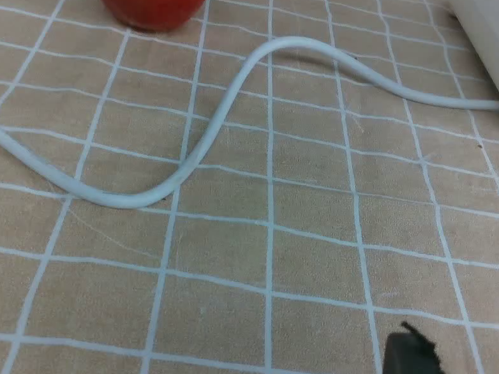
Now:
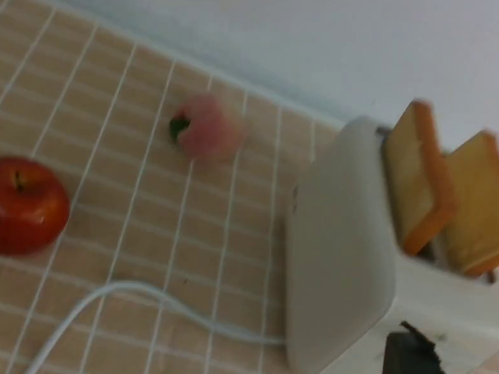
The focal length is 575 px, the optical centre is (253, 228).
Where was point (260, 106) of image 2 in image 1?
out of view
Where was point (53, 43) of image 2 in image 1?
out of view
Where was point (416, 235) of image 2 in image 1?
out of view
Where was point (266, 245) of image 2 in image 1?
[432, 33]
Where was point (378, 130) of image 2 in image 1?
out of view
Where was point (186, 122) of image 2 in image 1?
out of view
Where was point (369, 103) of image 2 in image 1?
out of view
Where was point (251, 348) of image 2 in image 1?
[457, 115]
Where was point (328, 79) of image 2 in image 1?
out of view
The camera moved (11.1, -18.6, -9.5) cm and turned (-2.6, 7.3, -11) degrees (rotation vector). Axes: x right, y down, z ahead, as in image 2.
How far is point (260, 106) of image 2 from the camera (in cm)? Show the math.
Same point in image 1: out of view, so can't triangulate
Depth ~ 75.2 cm
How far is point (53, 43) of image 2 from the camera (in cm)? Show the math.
Same point in image 1: out of view, so can't triangulate
Depth ~ 63.1 cm
